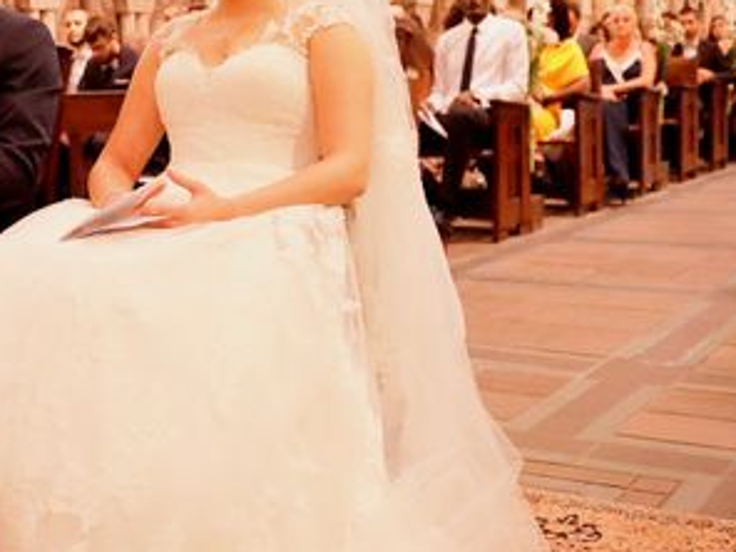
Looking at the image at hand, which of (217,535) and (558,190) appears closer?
(217,535)

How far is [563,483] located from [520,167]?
14.2ft

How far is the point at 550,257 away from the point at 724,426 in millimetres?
3017

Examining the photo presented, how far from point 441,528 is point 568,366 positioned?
2.10 metres

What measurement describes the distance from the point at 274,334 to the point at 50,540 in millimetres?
514

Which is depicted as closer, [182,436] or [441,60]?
[182,436]

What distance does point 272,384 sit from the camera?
2043mm

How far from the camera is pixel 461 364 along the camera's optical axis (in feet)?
8.29

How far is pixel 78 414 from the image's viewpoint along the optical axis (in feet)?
6.21

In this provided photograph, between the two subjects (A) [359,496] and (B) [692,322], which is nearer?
(A) [359,496]

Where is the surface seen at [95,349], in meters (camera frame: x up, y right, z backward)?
(-0.12, -0.44, -1.95)

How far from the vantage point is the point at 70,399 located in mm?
1901

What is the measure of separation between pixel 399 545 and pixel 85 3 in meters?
7.71

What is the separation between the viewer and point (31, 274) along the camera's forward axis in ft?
6.81

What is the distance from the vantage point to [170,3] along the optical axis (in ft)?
32.0

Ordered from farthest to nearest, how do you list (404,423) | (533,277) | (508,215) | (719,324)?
(508,215) → (533,277) → (719,324) → (404,423)

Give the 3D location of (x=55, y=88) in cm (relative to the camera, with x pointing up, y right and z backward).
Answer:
(49, -82, -310)

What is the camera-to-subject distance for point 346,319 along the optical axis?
2.26 metres

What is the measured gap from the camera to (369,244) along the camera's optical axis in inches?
101

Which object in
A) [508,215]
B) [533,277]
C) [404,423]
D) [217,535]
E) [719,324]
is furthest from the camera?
[508,215]

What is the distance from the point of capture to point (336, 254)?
2329 mm

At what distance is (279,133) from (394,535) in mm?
884

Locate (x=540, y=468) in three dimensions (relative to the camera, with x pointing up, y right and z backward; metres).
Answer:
(-0.51, 0.45, -3.30)
